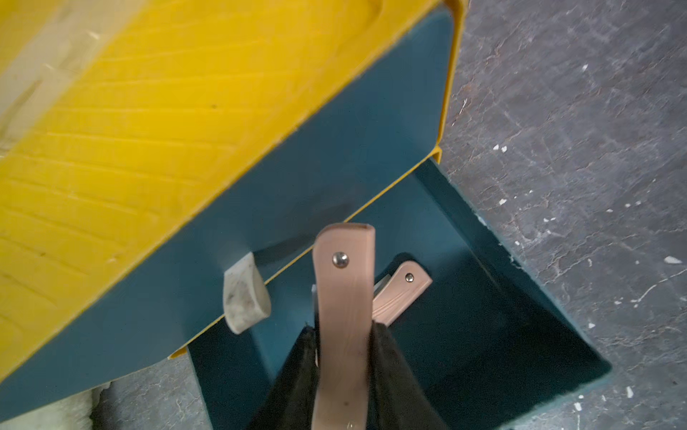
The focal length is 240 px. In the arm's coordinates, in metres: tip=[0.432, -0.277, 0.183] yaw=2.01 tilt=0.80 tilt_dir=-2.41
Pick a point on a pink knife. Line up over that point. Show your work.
Pink knife: pixel (344, 297)
Where the gripper would land: (342, 341)
Gap right in the picture ≈ 0.009 m
Gap up in the picture ≈ 0.017 m
Picture right, in the arm's axes = (cos(yaw), sin(yaw)) = (cos(2.01), sin(2.01)) = (-0.425, 0.905)
Picture up, in the arm's axes = (-sin(yaw), cos(yaw)) = (-0.905, -0.425)
Move = gap right × picture right + gap up × picture up = 0.009 × (-0.425, 0.905) + 0.017 × (-0.905, -0.425) = (-0.019, 0.001) m
Target = tip + move = (0.432, -0.277) + (-0.019, 0.001) = (0.413, -0.276) m
Length of the move = √((-0.019)² + 0.001²) = 0.019 m
Lined up before moving (within 0.02 m)? 0.019 < 0.02, so yes
